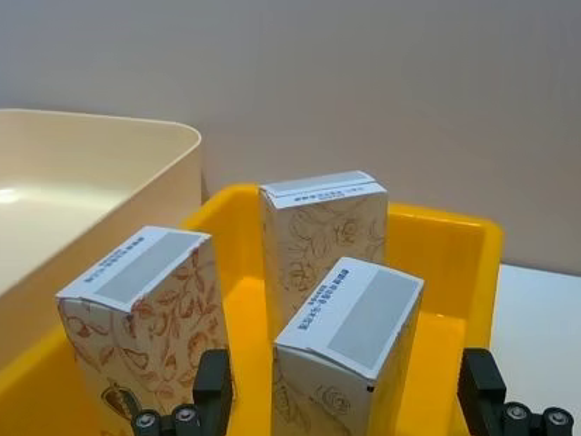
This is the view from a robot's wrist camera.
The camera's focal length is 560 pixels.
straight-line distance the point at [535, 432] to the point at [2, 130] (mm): 518
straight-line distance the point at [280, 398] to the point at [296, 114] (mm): 284
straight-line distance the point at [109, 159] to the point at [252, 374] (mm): 272
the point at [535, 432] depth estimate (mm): 139
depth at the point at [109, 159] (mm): 498
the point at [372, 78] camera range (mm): 396
